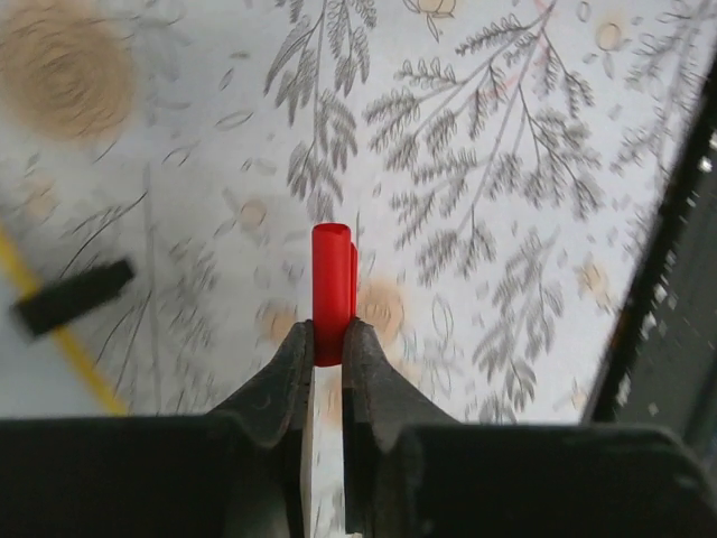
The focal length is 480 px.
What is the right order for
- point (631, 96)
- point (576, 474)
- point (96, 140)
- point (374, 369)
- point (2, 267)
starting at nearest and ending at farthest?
1. point (576, 474)
2. point (374, 369)
3. point (2, 267)
4. point (96, 140)
5. point (631, 96)

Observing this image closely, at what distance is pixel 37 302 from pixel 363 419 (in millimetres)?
124

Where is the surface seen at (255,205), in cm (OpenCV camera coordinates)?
(-3.9, -2.4, 18.2)

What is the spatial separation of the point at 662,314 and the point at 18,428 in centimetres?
25.4

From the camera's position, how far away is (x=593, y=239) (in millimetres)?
208

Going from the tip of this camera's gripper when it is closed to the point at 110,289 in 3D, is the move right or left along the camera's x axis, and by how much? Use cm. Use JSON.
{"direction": "left", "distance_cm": 7.6}

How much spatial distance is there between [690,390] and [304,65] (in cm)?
23.9

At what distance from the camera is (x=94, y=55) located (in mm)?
157

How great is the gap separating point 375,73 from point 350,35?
15mm

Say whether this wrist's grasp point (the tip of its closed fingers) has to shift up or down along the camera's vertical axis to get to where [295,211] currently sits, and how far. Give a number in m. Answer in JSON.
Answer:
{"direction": "up", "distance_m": 0.042}

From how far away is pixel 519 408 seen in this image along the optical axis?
0.762 feet

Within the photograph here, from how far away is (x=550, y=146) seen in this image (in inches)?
7.56

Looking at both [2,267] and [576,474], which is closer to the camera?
[576,474]

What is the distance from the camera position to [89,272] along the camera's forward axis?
0.153 meters

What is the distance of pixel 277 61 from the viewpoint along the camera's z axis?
16.7 centimetres

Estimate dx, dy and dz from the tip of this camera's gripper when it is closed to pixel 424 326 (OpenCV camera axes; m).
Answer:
(0.035, 0.005, 0.061)

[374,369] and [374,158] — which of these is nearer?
[374,369]

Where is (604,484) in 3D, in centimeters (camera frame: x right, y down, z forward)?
(1.6, 1.4, 3.1)

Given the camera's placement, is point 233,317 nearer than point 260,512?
No

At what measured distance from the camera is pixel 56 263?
177mm

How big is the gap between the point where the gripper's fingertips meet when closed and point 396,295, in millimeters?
59

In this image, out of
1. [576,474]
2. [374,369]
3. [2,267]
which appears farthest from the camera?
[2,267]

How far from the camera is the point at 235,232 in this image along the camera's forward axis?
7.23 inches

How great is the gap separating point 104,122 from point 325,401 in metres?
0.129

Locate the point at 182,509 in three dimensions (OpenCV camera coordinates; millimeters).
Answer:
(-11, 15, 29)

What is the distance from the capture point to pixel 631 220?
0.208 metres
